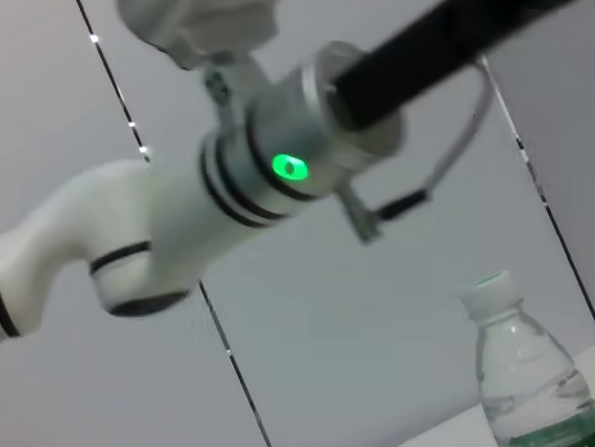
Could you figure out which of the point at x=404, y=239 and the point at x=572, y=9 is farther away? The more distant is the point at x=404, y=239.
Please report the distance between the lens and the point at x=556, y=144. 837 millimetres from the camera.
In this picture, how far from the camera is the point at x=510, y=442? I'd estimate 435 millimetres.
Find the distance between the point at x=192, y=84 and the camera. It's roughly 831 millimetres from the lens.
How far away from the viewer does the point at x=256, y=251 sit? Close to 839 millimetres.
